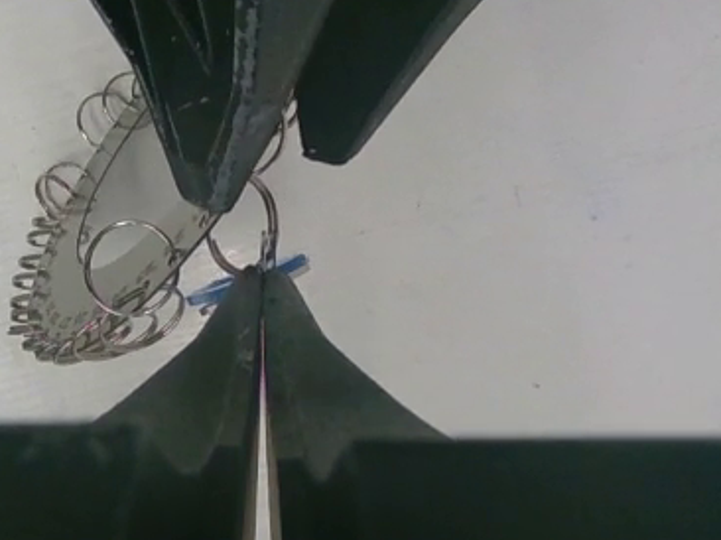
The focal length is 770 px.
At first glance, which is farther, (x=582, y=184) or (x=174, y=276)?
(x=582, y=184)

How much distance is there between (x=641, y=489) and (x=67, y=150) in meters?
0.28

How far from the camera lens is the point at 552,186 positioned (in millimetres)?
337

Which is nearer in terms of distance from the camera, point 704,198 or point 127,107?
point 127,107

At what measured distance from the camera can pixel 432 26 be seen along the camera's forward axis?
0.399ft

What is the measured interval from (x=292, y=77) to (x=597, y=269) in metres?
0.27

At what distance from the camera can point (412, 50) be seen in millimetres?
126

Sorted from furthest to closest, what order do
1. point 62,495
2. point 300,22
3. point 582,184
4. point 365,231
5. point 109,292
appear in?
1. point 582,184
2. point 365,231
3. point 109,292
4. point 300,22
5. point 62,495

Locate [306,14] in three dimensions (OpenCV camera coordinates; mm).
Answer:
(-7, -32, 95)

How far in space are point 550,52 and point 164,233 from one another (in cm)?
17.6

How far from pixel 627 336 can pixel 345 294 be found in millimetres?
132

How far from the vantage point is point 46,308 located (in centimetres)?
29.2

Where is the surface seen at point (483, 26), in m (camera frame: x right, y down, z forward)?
(0.050, -0.100, 0.315)

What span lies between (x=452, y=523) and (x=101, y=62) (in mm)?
281

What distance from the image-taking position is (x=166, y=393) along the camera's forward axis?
3.48 inches

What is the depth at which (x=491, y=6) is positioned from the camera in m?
0.31

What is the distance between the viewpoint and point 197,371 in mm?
96

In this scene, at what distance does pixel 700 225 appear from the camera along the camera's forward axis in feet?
1.18

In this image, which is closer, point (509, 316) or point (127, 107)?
point (127, 107)

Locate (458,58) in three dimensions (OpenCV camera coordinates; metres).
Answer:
(0.040, -0.087, 0.315)

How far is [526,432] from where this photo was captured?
1.178ft

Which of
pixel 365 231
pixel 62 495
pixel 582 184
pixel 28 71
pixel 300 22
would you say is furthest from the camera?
pixel 582 184

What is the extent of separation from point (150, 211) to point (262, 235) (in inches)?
1.81
